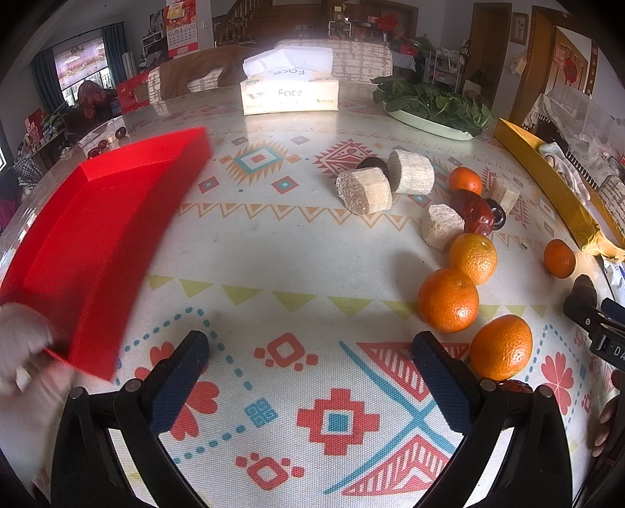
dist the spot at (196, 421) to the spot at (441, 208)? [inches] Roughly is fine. 8 in
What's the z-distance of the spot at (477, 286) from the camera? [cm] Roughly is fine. Somewhere near 13 cm.
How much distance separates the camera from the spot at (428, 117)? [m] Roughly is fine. Depth: 0.27 m.
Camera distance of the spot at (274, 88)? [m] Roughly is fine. Roughly 0.26 m from the viewpoint.
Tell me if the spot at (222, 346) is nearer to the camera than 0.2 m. Yes
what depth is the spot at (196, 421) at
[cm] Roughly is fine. The depth is 9 cm.
